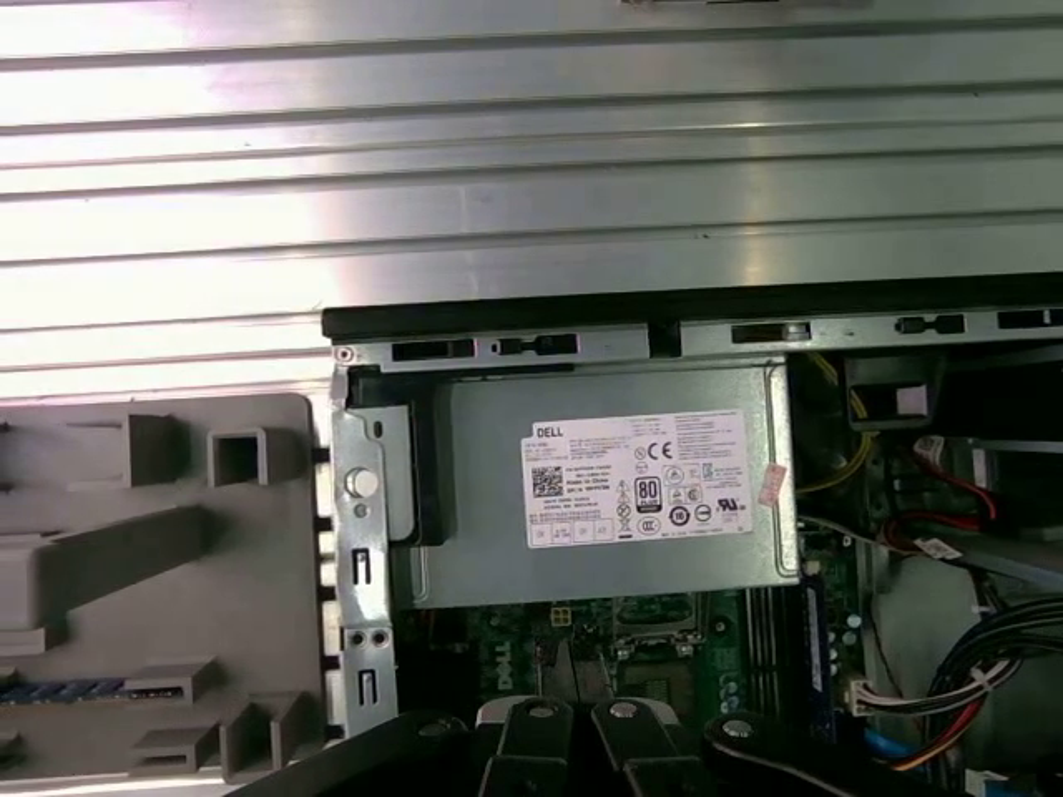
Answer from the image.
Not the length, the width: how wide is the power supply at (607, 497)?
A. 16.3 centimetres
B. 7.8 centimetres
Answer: B. 7.8 centimetres
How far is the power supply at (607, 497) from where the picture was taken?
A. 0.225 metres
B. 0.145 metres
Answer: A. 0.225 metres
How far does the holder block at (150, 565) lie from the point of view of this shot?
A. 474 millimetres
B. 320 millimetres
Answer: B. 320 millimetres
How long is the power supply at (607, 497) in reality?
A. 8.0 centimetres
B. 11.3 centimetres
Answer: B. 11.3 centimetres
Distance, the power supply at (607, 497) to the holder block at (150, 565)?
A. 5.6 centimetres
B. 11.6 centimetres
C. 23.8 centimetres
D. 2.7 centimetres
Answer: C. 23.8 centimetres
